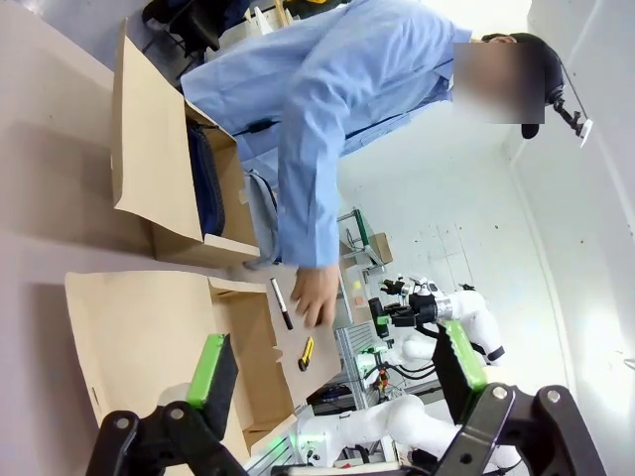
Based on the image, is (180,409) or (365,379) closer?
(180,409)

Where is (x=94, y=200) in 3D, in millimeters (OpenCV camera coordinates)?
(-278, -53, 389)

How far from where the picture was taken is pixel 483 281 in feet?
10.98

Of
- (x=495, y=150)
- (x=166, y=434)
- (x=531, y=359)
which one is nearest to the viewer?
(x=166, y=434)

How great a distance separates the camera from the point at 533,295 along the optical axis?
3.15 m

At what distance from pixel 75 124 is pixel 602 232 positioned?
2.90 m

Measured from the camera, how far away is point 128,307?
12.41 inches

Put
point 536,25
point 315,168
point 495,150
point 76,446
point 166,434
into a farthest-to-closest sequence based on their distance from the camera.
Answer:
point 495,150 > point 536,25 > point 315,168 > point 76,446 > point 166,434

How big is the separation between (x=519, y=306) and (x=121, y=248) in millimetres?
3629

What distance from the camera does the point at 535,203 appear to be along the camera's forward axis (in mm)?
3123

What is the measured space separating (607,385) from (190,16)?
391.4 cm

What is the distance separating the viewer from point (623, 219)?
1733 mm

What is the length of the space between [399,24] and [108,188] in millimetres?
573

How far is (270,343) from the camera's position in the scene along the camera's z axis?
23.55 inches

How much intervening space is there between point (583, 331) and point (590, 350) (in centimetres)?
19.2

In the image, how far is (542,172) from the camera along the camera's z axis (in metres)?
2.81

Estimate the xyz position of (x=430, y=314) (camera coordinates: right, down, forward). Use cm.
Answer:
(32.4, 20.6, 98.8)

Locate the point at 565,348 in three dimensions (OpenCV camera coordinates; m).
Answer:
(2.457, 1.045, 2.869)

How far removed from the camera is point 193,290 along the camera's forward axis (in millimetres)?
409

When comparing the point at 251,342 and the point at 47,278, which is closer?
the point at 47,278

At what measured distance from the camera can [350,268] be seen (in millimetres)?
2408

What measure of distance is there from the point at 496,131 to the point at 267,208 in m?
3.34

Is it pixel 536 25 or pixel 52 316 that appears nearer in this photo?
pixel 52 316
